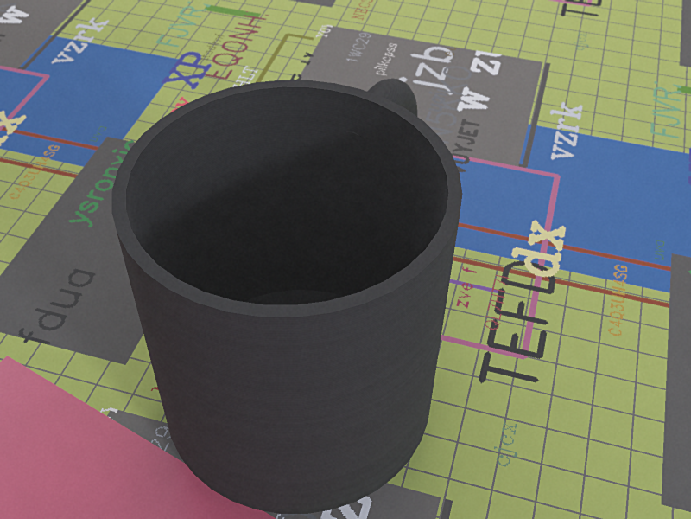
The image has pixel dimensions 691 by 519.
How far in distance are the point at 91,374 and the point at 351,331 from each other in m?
0.112

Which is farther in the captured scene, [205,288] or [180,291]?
[205,288]

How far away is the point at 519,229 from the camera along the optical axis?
11.41 inches

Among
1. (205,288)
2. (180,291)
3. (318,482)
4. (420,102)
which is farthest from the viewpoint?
(420,102)

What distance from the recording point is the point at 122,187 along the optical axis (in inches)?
7.21

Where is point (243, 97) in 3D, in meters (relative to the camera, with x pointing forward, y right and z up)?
(0.208, -0.025, 0.040)

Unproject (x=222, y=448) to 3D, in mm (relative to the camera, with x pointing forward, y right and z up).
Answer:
(201, -29, -45)

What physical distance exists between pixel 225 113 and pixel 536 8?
0.228m

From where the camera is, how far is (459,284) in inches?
10.73

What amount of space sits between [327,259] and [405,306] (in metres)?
0.084

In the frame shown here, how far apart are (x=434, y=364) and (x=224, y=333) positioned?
0.214 ft

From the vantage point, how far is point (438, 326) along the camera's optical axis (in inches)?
7.73

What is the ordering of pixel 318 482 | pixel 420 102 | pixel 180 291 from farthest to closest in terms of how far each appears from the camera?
pixel 420 102
pixel 318 482
pixel 180 291

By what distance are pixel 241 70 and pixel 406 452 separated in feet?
0.629

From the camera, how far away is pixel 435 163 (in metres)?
0.195

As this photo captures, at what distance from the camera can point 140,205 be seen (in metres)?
0.195

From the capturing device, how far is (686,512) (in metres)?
0.220

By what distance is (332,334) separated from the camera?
165 mm

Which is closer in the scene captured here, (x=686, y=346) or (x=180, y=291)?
(x=180, y=291)

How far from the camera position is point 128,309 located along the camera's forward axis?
0.866ft

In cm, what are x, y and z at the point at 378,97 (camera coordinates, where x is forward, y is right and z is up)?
(20.6, 0.8, 3.9)

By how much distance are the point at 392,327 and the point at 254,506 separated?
7.4cm
